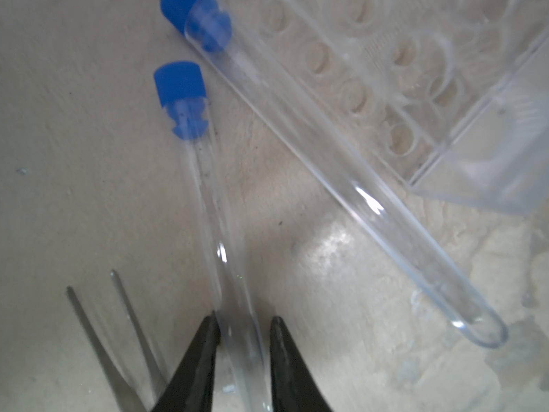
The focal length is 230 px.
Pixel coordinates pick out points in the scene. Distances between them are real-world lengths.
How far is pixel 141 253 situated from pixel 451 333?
0.426ft

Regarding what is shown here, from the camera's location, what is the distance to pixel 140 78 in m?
0.077

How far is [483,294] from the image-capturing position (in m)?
0.106

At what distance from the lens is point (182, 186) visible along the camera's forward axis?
8.5 centimetres

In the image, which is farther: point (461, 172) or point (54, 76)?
point (461, 172)

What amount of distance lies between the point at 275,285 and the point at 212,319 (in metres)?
0.027

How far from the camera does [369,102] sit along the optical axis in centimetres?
8.8

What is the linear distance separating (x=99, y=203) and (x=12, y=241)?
1.59 inches

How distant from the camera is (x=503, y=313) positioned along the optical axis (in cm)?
10.8

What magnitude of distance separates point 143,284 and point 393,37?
0.416ft

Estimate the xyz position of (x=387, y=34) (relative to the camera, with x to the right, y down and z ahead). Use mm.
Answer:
(38, -55, 85)

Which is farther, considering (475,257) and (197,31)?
(475,257)

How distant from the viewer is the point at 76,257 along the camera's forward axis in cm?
8.5

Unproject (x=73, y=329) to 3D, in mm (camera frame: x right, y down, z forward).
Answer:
(-85, 49, 90)

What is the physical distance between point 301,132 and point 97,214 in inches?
3.30

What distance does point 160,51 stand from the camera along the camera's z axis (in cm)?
7.7

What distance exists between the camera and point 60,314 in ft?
0.290

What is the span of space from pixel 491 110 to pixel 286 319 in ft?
0.344

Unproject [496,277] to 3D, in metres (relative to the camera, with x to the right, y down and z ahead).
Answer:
(0.086, 0.026, 0.105)

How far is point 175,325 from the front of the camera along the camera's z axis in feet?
0.310
